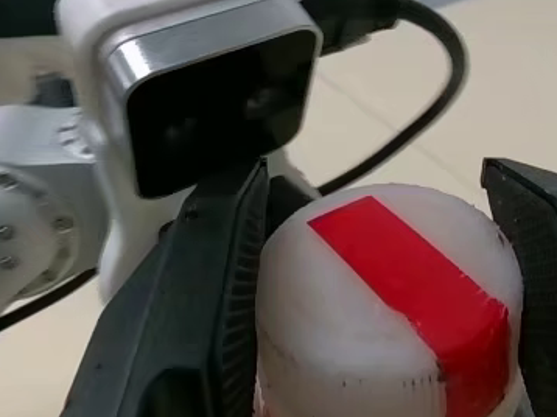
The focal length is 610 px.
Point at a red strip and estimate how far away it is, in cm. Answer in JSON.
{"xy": [458, 321], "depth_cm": 7.6}
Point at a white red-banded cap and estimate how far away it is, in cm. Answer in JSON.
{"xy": [389, 294], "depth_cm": 8.0}
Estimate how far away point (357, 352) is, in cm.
7.6
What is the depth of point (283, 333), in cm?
8.2
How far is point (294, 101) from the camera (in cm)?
14.0
